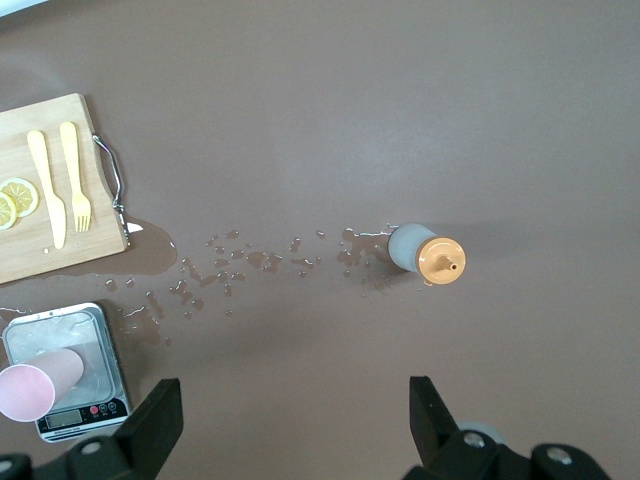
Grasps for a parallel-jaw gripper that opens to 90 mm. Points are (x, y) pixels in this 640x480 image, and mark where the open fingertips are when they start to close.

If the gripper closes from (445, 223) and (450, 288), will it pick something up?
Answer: Yes

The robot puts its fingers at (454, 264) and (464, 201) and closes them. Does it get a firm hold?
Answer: No

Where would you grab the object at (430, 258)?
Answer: [[420, 286], [449, 229]]

